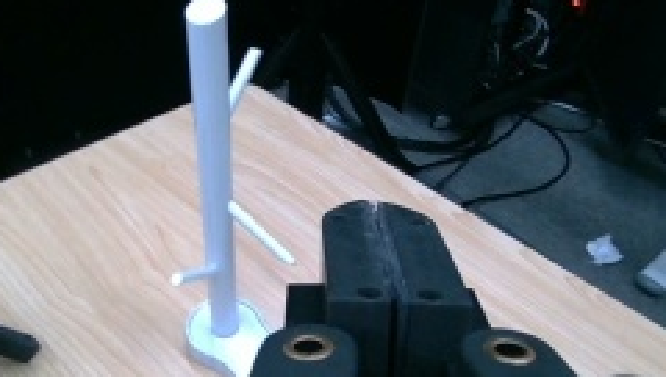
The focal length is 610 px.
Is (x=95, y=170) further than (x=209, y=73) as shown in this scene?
Yes

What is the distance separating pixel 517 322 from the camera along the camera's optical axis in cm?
48.2

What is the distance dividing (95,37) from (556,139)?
1321mm

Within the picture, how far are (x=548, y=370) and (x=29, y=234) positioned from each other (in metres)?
0.55

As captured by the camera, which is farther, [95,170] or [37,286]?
[95,170]

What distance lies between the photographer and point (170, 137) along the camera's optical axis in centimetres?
65.6

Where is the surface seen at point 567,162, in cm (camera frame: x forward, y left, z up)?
(178.2, -68.5, 7.5)

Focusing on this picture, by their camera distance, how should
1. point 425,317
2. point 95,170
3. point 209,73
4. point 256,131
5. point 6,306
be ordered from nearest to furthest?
point 425,317
point 209,73
point 6,306
point 95,170
point 256,131

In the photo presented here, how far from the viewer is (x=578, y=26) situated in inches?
75.84

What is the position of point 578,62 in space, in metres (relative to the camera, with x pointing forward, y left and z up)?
(1.967, -0.784, 0.401)

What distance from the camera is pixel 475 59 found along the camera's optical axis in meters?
1.65

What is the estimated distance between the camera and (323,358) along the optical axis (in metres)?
0.07

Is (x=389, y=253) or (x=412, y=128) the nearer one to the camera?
(x=389, y=253)

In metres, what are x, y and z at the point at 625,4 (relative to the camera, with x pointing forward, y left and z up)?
(1.686, -0.796, 0.500)

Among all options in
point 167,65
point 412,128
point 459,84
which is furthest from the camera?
point 412,128

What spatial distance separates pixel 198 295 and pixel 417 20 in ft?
4.09

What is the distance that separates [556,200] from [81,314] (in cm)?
142.7

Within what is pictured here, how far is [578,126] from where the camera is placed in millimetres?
1927

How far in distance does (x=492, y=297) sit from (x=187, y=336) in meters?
0.25

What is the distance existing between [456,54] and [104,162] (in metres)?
1.21

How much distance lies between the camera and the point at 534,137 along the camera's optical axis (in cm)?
187.0

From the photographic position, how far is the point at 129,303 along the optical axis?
0.48m

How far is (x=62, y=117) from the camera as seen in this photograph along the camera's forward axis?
55.87 inches
